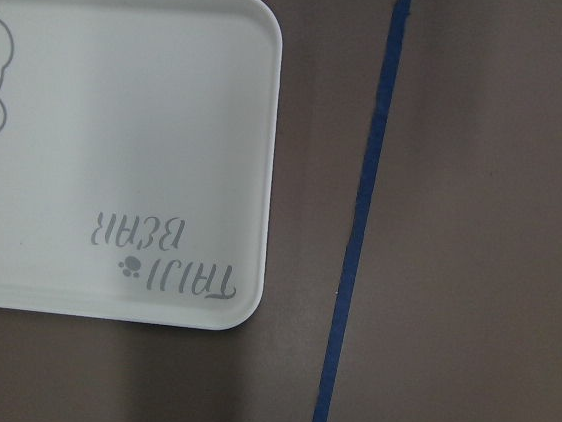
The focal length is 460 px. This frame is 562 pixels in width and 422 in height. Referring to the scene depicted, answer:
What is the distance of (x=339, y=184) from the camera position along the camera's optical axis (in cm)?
31.1

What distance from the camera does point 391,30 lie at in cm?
29.5

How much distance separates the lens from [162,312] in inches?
12.89

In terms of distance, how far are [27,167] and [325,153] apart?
0.678 ft

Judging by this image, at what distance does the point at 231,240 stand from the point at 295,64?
126 mm

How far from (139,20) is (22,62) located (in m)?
0.086

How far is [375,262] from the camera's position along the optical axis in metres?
0.319

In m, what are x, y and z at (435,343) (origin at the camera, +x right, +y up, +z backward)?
(0.108, -0.092, -0.326)

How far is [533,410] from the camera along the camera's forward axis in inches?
12.99

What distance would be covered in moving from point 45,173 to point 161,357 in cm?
15.4

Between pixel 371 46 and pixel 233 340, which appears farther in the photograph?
pixel 233 340

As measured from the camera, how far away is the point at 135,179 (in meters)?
0.317

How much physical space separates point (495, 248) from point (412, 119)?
104mm

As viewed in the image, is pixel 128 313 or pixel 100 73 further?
pixel 128 313

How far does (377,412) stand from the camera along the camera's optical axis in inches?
13.21

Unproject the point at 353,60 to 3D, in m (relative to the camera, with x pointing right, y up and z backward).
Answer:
(0.047, 0.098, -0.299)

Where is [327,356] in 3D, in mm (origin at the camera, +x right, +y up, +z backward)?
(33, -103, -330)

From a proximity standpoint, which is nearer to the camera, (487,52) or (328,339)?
(487,52)

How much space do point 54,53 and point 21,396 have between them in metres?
0.252

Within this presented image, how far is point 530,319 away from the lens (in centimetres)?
32.0

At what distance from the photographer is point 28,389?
0.346m
